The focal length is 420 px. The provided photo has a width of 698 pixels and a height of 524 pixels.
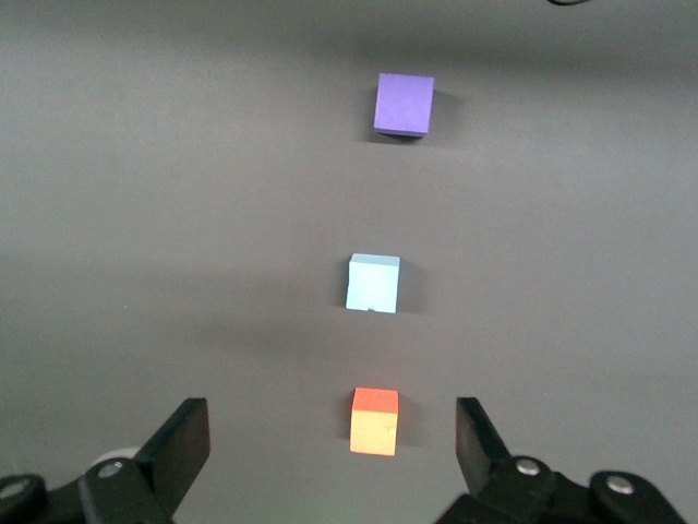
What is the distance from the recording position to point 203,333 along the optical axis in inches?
24.37

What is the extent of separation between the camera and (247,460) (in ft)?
2.15

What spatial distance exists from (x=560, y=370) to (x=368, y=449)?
11.17 inches

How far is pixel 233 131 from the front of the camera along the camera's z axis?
0.56m

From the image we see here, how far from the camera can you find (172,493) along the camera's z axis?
12.5 cm

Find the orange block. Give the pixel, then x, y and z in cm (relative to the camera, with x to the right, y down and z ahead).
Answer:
(374, 420), at (3.0, 20.7, 55.6)

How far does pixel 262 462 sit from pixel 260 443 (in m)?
0.03

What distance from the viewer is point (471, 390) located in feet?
1.96

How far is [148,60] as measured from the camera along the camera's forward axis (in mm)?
547

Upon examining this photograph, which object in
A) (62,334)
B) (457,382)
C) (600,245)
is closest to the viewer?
(600,245)

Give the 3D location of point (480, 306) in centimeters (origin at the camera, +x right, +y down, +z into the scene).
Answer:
(17.4, 5.7, 57.0)

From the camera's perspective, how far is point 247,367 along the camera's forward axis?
623 mm

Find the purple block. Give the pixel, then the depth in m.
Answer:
(404, 104), 0.475 m

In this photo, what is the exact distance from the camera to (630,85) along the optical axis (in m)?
0.50

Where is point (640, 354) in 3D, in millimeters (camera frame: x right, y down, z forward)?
(388, 122, 561)

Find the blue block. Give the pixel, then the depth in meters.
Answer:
(373,283), 0.508 meters

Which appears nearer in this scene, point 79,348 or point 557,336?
point 557,336

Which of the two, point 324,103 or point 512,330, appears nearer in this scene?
point 324,103

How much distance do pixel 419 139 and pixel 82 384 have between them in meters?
0.63

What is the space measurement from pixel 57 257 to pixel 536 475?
2.320 ft
